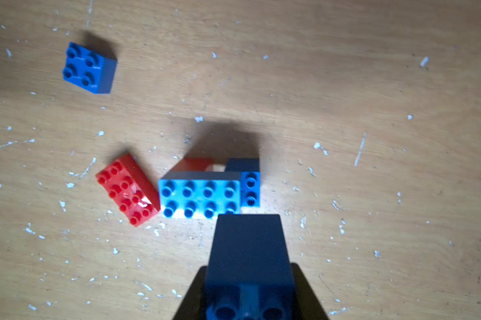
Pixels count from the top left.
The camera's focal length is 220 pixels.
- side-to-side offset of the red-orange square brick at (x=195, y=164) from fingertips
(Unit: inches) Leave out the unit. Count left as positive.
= +2
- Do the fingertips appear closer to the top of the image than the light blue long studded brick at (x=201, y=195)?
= Nope
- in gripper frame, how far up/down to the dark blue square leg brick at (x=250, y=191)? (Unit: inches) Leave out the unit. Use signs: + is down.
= +1
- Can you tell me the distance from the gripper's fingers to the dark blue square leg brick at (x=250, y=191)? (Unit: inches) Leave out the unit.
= 4
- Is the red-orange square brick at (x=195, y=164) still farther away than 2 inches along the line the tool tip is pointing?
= Yep
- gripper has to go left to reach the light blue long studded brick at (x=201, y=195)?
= Yep
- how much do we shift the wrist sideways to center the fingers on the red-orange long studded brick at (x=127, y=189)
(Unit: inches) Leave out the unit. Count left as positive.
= +4
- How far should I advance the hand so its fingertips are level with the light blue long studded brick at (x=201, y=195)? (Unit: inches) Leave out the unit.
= 3
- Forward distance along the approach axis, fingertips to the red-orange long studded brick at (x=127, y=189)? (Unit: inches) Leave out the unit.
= 4
